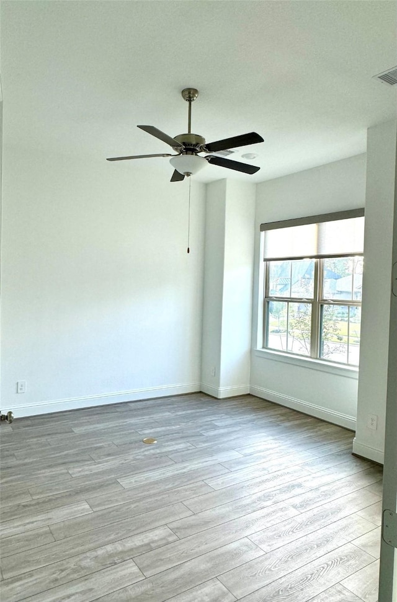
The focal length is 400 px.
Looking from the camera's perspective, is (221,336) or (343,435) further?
(221,336)

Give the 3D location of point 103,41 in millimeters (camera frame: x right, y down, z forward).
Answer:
(-550, -1497, 2283)

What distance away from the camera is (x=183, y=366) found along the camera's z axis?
534cm

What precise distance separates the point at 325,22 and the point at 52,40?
1.52 metres

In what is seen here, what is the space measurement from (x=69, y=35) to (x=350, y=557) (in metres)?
3.28

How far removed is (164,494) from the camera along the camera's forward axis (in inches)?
108

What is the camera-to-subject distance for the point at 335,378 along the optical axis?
4.22 meters

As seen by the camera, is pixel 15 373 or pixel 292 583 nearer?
pixel 292 583

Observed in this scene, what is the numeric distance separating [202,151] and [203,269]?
2.72 meters

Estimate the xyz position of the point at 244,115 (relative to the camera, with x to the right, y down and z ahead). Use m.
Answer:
(0.37, -1.51, 3.22)

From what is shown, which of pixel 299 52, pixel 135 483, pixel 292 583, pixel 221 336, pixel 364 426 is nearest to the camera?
pixel 292 583

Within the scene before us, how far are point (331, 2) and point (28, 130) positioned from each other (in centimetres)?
279

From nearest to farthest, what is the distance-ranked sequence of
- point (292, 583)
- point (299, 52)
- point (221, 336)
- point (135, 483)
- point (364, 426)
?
point (292, 583) < point (299, 52) < point (135, 483) < point (364, 426) < point (221, 336)

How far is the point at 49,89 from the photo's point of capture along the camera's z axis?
2852 mm

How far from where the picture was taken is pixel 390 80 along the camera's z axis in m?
2.59

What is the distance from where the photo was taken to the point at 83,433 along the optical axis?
3844 mm

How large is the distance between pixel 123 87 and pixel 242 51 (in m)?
0.91

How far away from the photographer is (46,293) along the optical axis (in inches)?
171

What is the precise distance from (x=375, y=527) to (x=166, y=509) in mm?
1297

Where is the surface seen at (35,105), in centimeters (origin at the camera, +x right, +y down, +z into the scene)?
(-129, -154, 312)

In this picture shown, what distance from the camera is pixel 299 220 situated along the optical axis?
183 inches

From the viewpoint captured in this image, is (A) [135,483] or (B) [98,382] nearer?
(A) [135,483]

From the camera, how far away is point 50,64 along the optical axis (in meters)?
2.52
